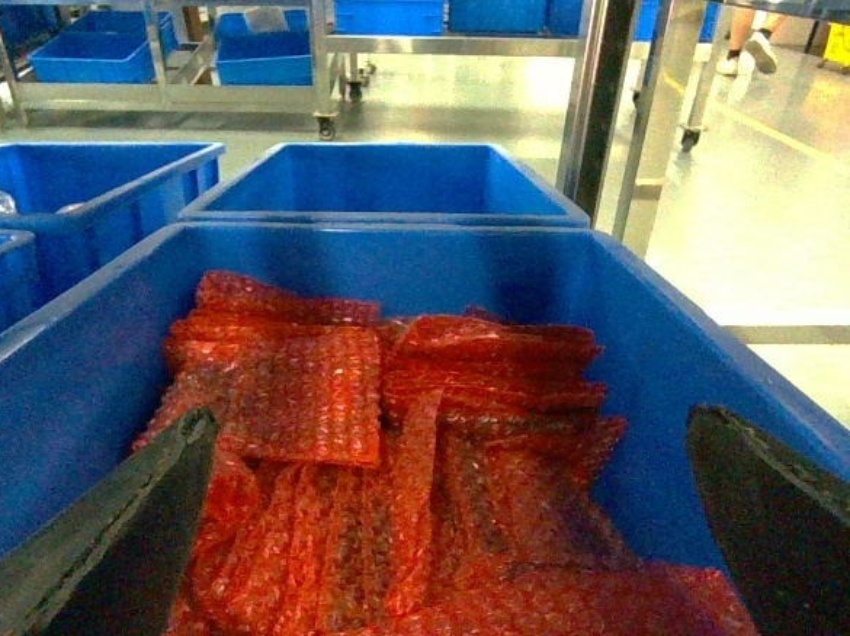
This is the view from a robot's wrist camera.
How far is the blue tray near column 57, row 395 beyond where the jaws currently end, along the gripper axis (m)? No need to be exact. Something like 0.15 m.
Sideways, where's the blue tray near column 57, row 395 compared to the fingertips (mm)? About 181 mm left, I think.
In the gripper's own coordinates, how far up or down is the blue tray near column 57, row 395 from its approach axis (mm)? The gripper should go 116 mm down.
